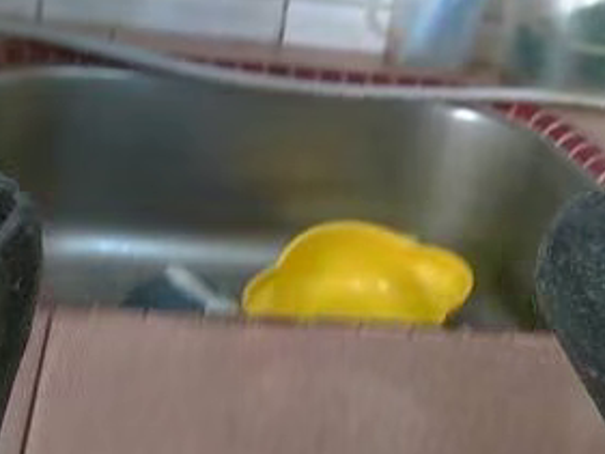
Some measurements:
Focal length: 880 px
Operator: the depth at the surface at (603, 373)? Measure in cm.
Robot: It's about 9.3 centimetres away.
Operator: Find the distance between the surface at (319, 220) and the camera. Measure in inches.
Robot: It's about 26.5 inches away.
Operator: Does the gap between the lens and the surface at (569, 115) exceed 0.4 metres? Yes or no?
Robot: Yes
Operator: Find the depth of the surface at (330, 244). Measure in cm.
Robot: It's roughly 58.4 centimetres from the lens.
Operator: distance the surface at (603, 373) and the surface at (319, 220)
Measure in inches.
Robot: Around 22.8 inches, point to point.
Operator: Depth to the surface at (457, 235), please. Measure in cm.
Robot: Somewhere near 67.6 centimetres.
